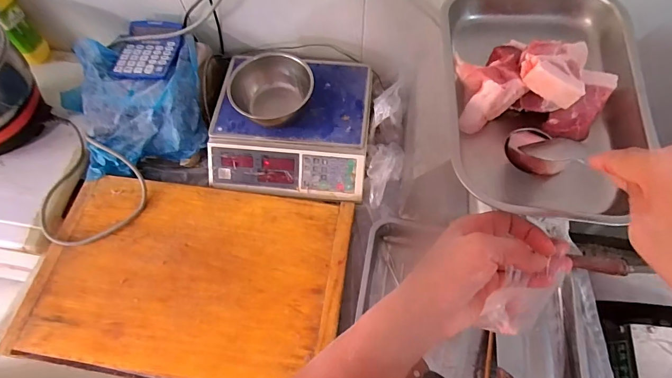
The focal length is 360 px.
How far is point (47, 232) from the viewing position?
73.3cm

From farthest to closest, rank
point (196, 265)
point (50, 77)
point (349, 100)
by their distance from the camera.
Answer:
point (50, 77), point (349, 100), point (196, 265)

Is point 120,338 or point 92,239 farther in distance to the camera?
point 92,239

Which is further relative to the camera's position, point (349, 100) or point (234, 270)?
point (349, 100)

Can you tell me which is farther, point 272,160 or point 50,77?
point 50,77

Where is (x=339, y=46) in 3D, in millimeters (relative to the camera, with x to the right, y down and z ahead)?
(8, -328, 823)

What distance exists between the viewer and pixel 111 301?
0.656 m

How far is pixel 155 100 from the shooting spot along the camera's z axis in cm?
74.7

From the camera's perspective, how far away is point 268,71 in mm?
731

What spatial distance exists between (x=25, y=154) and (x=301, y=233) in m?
0.688

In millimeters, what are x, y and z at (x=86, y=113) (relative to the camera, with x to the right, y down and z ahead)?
(-535, -162, 765)

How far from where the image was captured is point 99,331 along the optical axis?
0.636 meters

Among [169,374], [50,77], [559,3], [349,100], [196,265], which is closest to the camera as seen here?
[559,3]

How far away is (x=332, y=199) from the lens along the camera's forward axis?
76.5 centimetres

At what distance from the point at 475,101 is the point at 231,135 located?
0.520m

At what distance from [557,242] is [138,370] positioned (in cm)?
66.2

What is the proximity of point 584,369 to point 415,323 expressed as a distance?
20.20 inches

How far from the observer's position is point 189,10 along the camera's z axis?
2.518 ft

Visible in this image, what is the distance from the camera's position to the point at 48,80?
0.944 m

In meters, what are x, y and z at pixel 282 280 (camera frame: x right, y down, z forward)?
(-0.101, 0.172, 0.673)

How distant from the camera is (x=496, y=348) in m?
0.616

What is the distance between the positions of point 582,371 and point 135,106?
97.7 centimetres

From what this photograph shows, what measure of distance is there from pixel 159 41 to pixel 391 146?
0.555 m
